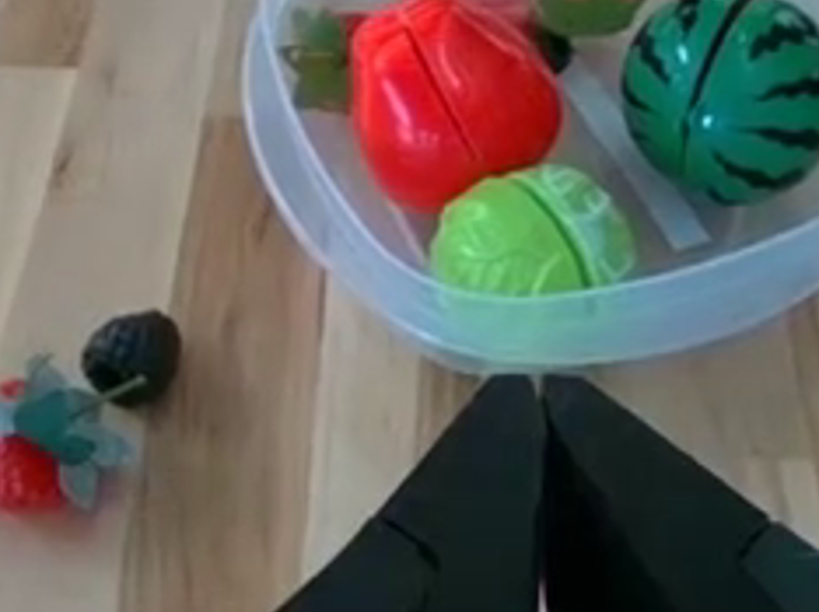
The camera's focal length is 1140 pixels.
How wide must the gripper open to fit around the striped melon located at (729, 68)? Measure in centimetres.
approximately 6.0 centimetres

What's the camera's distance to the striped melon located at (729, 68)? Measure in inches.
approximately 11.7 inches

